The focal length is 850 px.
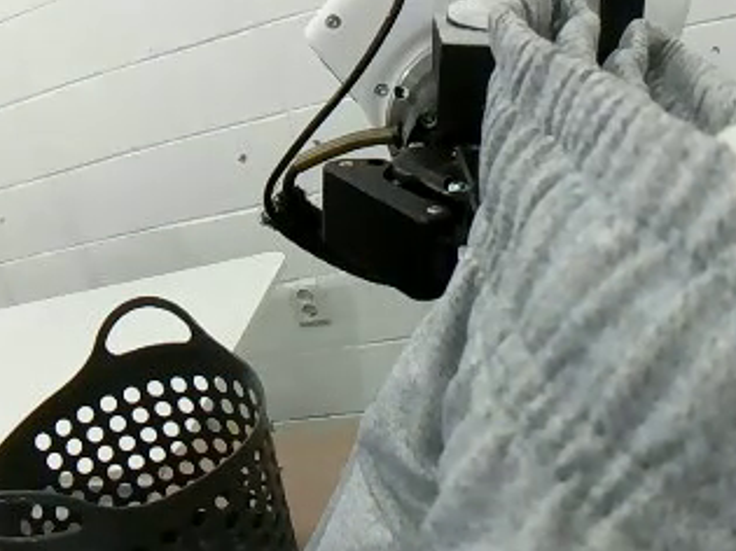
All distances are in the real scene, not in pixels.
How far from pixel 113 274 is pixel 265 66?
2.118 feet

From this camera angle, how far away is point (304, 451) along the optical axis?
0.860m

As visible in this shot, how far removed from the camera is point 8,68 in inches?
70.91

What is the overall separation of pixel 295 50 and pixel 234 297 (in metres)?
0.637

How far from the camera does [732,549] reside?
71 mm

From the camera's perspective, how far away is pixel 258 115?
5.757 feet

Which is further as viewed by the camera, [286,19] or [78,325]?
[286,19]

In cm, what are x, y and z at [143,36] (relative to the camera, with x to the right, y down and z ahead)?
(-48.1, -51.3, 172.2)

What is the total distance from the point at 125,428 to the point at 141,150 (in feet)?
3.931

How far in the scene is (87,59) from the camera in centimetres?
176.0

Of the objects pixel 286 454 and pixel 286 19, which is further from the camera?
pixel 286 19

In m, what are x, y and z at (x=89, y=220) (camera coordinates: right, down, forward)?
(-0.659, -0.129, 1.928)

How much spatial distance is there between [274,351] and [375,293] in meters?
0.304

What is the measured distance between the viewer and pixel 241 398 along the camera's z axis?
2.093 feet

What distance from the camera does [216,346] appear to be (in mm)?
656

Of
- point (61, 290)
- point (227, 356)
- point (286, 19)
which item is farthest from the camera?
point (61, 290)

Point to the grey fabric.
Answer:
(643, 416)

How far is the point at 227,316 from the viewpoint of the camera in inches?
49.12
